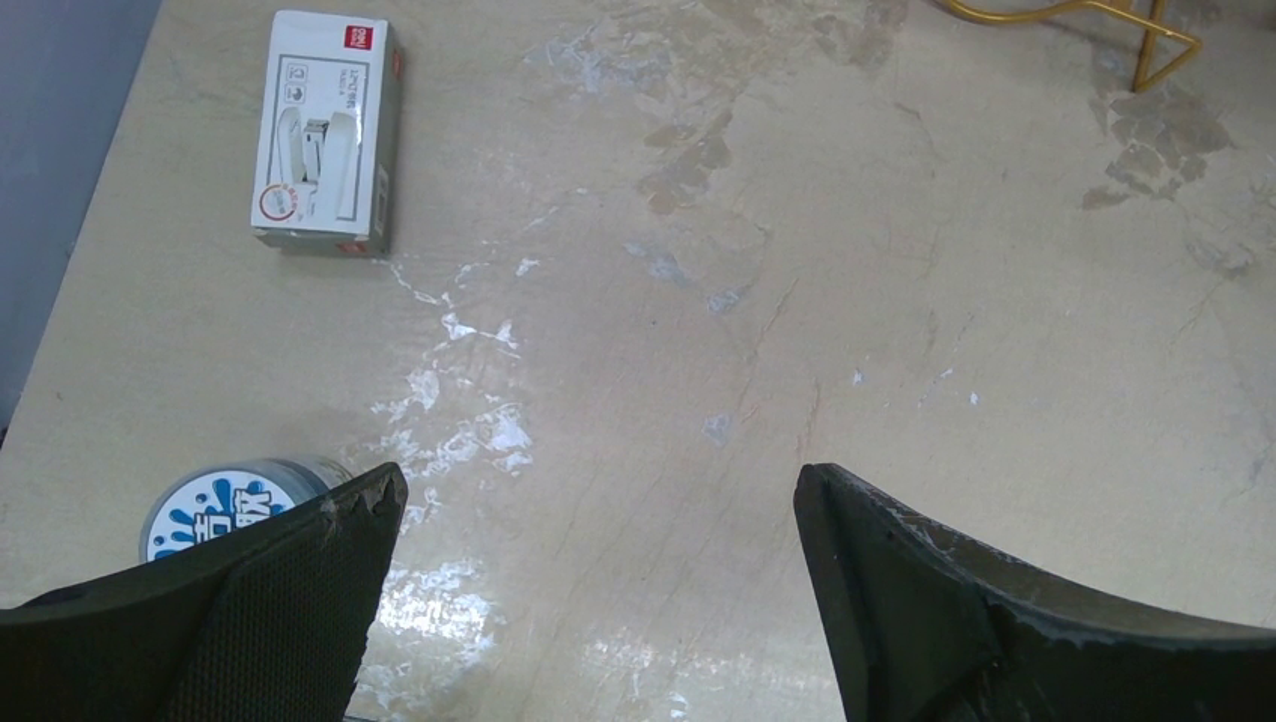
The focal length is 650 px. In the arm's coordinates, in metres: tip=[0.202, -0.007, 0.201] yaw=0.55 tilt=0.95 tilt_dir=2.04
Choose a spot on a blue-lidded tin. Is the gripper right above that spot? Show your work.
Blue-lidded tin: pixel (232, 495)
Where the gripper would land: (588, 457)
Offset right in the image ~ -0.142 m
Offset up in the image ~ -0.014 m
Image right, in the arm's axes = (cos(yaw), sin(yaw)) = (cos(0.55), sin(0.55)) = (0.853, 0.523)
Image up, in the arm's axes = (-sin(yaw), cos(yaw)) = (-0.523, 0.853)
Move = offset right * image right + offset up * image up = -0.142 * (0.853, 0.523) + (-0.014) * (-0.523, 0.853) = (-0.114, -0.086) m
Goal = tip + move = (0.202, -0.007) + (-0.114, -0.086) = (0.088, -0.093) m
Length of the move = sqrt((-0.114)**2 + (-0.086)**2) = 0.143 m
Lined up (within 0.02 m)? 0.143 >= 0.02, so no
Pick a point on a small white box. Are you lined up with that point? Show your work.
Small white box: pixel (334, 68)
Where the gripper would land: (588, 457)
Offset right in the image ~ -0.124 m
Offset up in the image ~ 0.184 m
Image right, in the arm's axes = (cos(yaw), sin(yaw)) = (cos(0.55), sin(0.55)) = (0.853, 0.523)
Image up, in the arm's axes = (-sin(yaw), cos(yaw)) = (-0.523, 0.853)
Move = offset right * image right + offset up * image up = -0.124 * (0.853, 0.523) + 0.184 * (-0.523, 0.853) = (-0.202, 0.092) m
Goal = tip + move = (0.202, -0.007) + (-0.202, 0.092) = (0.000, 0.085) m
Length of the move = sqrt((-0.202)**2 + 0.092**2) = 0.222 m
Lined up (within 0.02 m)? 0.222 >= 0.02, so no
